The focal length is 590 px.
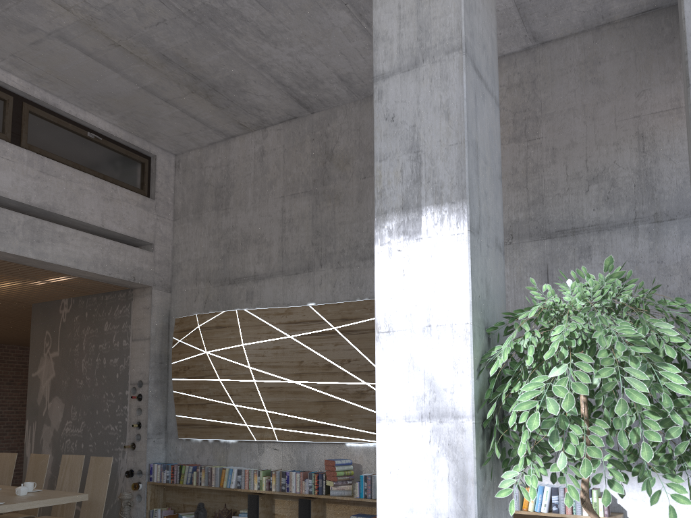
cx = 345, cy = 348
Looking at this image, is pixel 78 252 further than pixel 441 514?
Yes

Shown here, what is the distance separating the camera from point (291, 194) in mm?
6975

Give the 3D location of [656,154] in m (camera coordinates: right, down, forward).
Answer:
(2.66, -1.65, 5.06)

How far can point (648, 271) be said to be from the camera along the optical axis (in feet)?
16.4

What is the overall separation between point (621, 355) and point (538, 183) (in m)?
4.07

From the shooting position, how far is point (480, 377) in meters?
2.25

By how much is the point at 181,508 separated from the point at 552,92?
6.20 metres

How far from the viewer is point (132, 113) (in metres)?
6.92

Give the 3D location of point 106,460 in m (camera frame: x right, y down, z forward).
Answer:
(-2.51, 1.18, 6.21)

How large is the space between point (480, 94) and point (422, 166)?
44 cm

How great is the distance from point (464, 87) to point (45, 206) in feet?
18.0

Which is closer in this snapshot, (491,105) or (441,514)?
(441,514)

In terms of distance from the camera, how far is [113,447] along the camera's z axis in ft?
25.0

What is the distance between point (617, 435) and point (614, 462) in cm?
12

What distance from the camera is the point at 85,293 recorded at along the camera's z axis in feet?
26.3

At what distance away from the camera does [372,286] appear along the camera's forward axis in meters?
6.32

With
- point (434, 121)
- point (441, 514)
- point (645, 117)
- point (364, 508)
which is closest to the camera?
point (441, 514)

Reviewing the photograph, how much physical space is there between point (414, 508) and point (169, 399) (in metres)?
5.97

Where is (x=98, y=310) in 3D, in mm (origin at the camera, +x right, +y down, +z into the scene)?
(-3360, -510, 8038)

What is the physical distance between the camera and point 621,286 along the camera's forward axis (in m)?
2.09

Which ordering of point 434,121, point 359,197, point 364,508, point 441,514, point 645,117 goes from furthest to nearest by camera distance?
point 359,197 > point 364,508 > point 645,117 > point 434,121 > point 441,514

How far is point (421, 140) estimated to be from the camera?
93.7 inches

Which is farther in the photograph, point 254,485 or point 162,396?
point 162,396
